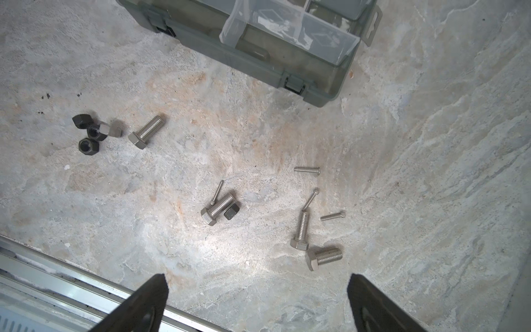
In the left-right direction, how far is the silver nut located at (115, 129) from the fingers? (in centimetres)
19.8 cm to the left
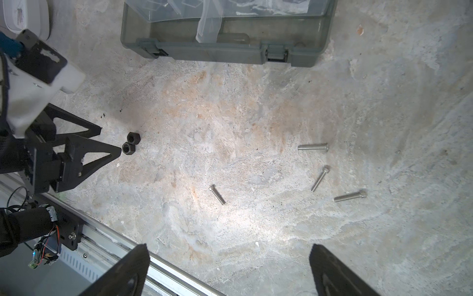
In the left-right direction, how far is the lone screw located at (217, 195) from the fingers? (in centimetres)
1.5 cm to the left
